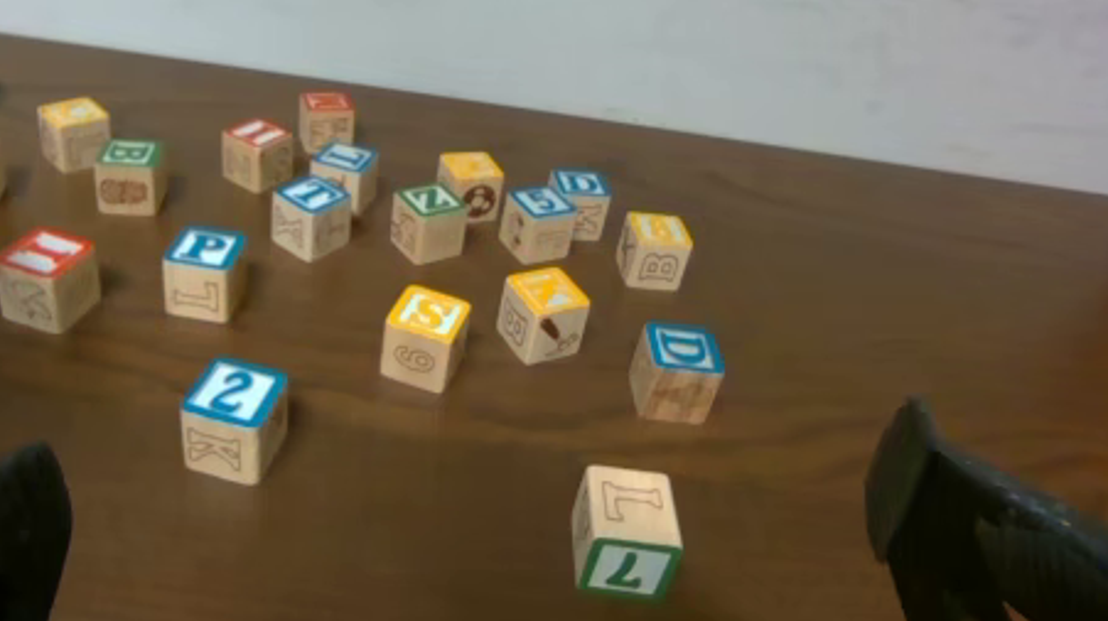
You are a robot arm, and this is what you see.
Query: To crop this photo so the cube seen at (625,509) is cut out but the block seen at (237,398) stays in, which side should be trimmed: right or left?
Result: Right.
Query: Going straight to the cube seen at (625,509) from the block seen at (237,398), does the wrist move toward the image's right or left side?
Result: Right.
Query: After rotating the image 180 degrees, would the cube seen at (625,509) be shown lower than the block seen at (237,398)?
Result: No.
